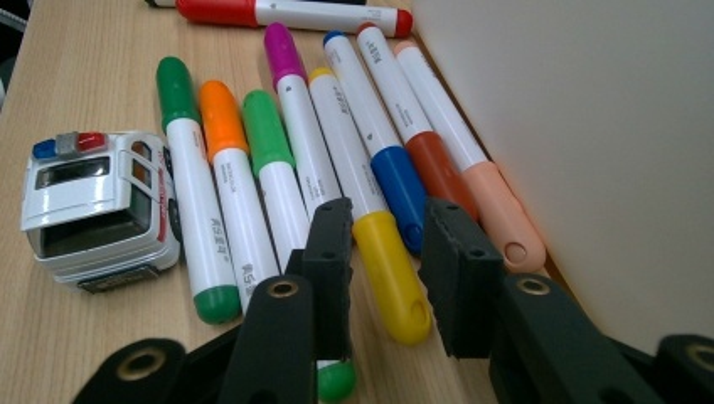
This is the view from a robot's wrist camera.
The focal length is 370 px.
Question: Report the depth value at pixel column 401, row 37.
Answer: Approx. 22 centimetres

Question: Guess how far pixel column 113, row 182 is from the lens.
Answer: Approx. 11 centimetres

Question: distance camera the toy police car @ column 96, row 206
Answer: Approx. 11 centimetres

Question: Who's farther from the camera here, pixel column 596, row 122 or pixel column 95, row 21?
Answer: Pixel column 95, row 21

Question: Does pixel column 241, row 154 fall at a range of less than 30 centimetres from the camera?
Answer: Yes

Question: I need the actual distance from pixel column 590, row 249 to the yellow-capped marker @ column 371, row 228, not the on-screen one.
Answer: Approx. 7 centimetres

